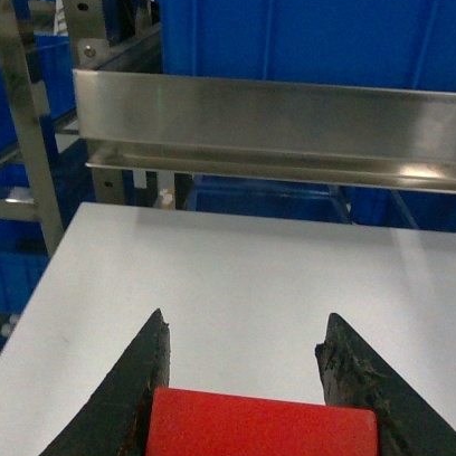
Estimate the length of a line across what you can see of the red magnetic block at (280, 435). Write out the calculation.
Actual span ≈ 3.8 cm
Edges: (149, 435), (377, 435)
Apparent span = 377 - 149 = 228 px
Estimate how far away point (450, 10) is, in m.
0.369
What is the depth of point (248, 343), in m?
0.407
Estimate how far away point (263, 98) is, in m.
0.411
